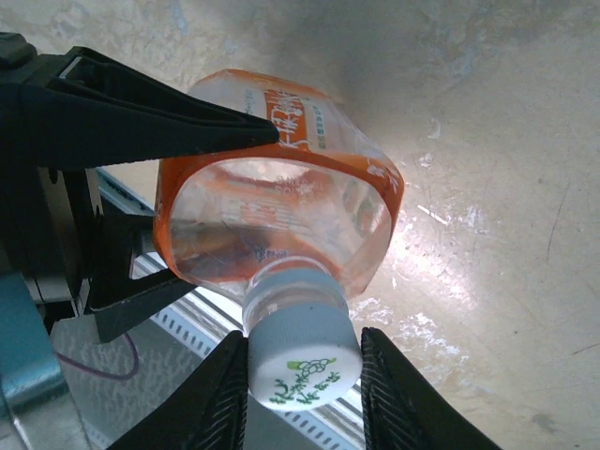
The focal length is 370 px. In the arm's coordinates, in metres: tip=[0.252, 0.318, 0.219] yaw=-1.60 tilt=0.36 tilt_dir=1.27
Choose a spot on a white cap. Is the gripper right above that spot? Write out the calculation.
White cap: pixel (305, 352)
Where the gripper would land: (305, 348)
Gap right in the image: about 0.003 m
Gap up in the image: about 0.007 m
Image right, in the arm's axes = (cos(yaw), sin(yaw)) = (cos(-1.60), sin(-1.60)) = (-0.029, -1.000)
Image up, in the arm's axes = (-sin(yaw), cos(yaw)) = (1.000, -0.029)
Move = gap right * image right + gap up * image up = 0.003 * (-0.029, -1.000) + 0.007 * (1.000, -0.029) = (0.007, -0.003) m
New position = tip + move = (0.252, 0.318) + (0.007, -0.003) = (0.259, 0.315) m
Length of the move = sqrt(0.007^2 + (-0.003)^2) = 0.008 m
Lined up (within 0.02 m)? 0.008 < 0.02, so yes
